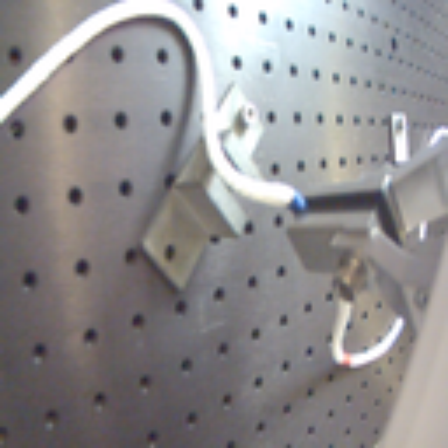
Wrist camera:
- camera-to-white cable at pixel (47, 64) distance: 138 millimeters
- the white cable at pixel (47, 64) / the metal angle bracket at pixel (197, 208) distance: 86 millimeters
